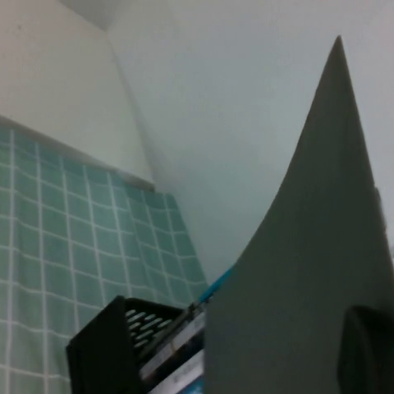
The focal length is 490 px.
Depth to pixel (x=119, y=90), please.
A. 74.9 cm
B. 106.6 cm
C. 151.9 cm
B.
Is pixel (x=199, y=47) nearer the camera than pixel (x=107, y=248), or is it the reverse?
A. pixel (x=107, y=248)
B. pixel (x=199, y=47)
A.
What's the spatial distance between pixel (x=119, y=90) and pixel (x=98, y=209)?
A. 20.5 cm
B. 39.9 cm
B.
How far is pixel (x=98, y=209) from me, looking through this camera?
A. 51.5 cm
B. 75.4 cm
B.
What depth would a depth sensor at the camera report for pixel (x=53, y=239)?
A. 29.3 cm
B. 13.4 cm
C. 139.7 cm
D. 63.9 cm
D.
Distance of pixel (x=199, y=47) relative to pixel (x=197, y=171)?
A. 34.3 cm
B. 82.8 cm
C. 53.3 cm
D. 22.1 cm
D.
If I'm looking through this camera, how far away is pixel (x=272, y=32)?
A. 118.4 cm
B. 74.4 cm
B.
Estimate depth: pixel (x=197, y=171).
A. 84.5 cm
B. 47.9 cm
A.
